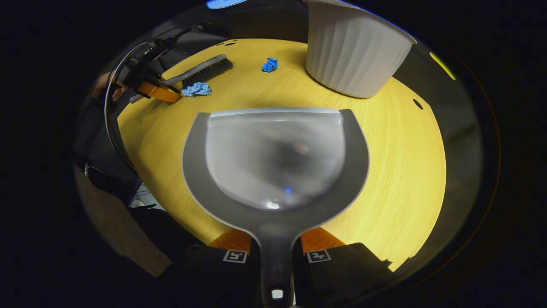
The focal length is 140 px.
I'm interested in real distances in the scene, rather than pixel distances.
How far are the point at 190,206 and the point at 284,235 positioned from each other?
0.14m

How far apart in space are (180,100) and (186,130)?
0.368 feet

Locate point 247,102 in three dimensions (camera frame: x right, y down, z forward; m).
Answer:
(-0.044, -0.103, 0.208)

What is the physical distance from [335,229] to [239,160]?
0.496 ft

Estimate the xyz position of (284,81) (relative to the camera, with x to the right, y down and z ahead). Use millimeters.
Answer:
(20, -166, 224)

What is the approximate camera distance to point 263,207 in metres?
0.14

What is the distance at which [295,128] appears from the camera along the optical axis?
162mm

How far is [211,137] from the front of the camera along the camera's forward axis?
16.5 cm

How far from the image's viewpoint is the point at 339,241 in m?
0.08

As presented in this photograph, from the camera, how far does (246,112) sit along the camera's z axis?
0.524 feet

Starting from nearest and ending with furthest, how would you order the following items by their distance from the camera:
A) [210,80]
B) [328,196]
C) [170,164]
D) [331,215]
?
[331,215]
[328,196]
[170,164]
[210,80]

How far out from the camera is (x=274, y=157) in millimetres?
157

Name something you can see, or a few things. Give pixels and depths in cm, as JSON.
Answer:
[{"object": "dustpan", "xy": [275, 162], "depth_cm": 15.5}]

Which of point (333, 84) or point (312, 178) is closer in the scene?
point (312, 178)

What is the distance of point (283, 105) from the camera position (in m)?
0.20

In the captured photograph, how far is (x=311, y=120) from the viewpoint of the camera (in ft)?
0.53

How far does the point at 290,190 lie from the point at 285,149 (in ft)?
0.17

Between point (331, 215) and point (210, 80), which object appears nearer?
point (331, 215)
